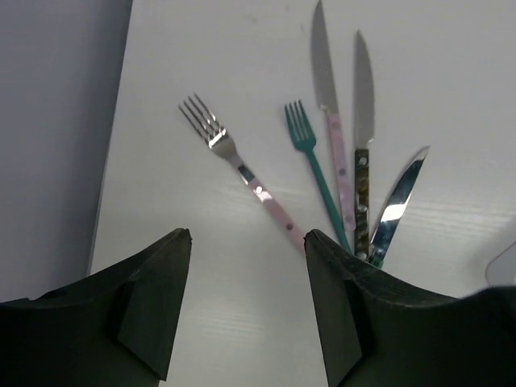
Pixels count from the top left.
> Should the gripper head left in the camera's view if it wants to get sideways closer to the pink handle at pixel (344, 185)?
No
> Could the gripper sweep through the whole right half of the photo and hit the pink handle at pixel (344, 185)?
Yes
